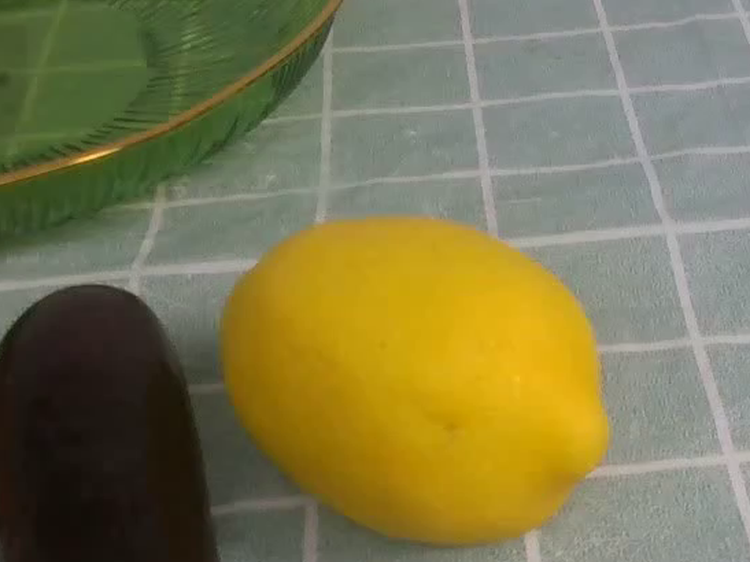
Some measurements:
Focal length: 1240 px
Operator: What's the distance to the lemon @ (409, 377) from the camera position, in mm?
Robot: It's 235 mm away.
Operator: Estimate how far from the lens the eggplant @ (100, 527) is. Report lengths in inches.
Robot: 8.6 in, roughly.
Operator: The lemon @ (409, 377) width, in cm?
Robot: I'd say 8.0 cm.
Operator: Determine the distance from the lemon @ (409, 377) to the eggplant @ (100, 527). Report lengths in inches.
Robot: Roughly 2.4 in.
